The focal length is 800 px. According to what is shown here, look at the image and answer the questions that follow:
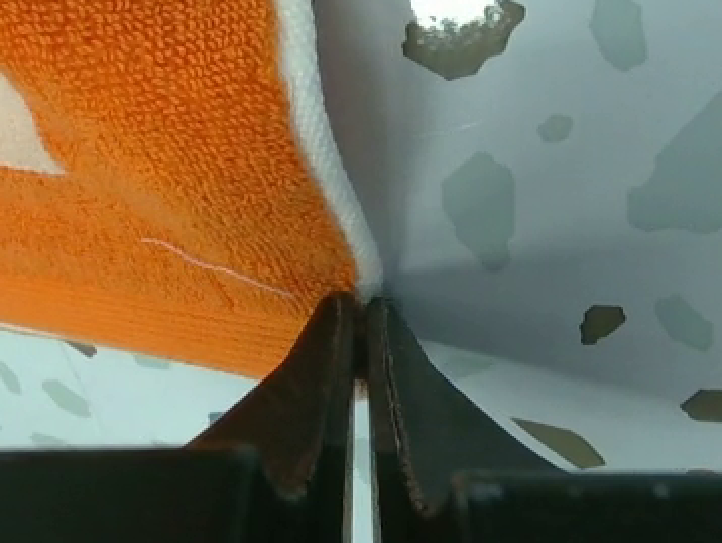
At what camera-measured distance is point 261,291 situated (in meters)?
0.15

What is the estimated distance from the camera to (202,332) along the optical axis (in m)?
0.17

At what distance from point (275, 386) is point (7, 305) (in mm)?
121

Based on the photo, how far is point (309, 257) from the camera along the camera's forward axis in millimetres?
143

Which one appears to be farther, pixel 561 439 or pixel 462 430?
pixel 561 439

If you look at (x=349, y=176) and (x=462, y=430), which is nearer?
(x=462, y=430)

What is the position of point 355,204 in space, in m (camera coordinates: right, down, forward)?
(-0.001, -0.011, 0.135)

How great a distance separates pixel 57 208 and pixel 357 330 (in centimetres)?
7.4

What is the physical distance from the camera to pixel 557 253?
13.0cm

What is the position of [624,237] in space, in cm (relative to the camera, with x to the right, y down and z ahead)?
(4.1, -0.5, 12.3)

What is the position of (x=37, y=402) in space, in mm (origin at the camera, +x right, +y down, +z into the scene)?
(-91, 37, 226)

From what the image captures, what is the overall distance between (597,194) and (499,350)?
39 millimetres

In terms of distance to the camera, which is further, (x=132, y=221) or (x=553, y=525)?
(x=132, y=221)

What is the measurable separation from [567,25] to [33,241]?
12.4 cm

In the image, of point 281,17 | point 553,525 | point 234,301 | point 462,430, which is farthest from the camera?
point 234,301

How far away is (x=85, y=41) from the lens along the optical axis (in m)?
0.13

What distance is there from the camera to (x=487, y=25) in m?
0.11

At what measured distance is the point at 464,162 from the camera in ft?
0.42

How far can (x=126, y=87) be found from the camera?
5.07 inches

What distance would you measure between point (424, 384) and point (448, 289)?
45 mm

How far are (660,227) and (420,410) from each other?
2.08 inches

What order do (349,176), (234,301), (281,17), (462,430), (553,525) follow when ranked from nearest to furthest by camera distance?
(553,525) → (462,430) → (281,17) → (349,176) → (234,301)

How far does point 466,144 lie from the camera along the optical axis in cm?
12.5
